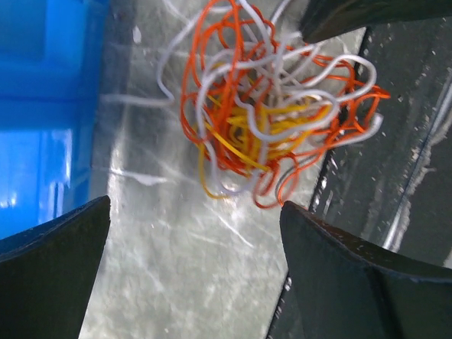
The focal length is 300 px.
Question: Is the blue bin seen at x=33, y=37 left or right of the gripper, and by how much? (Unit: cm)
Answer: left 9.3 centimeters

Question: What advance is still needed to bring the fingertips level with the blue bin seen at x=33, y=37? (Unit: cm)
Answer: approx. 8.1 centimeters

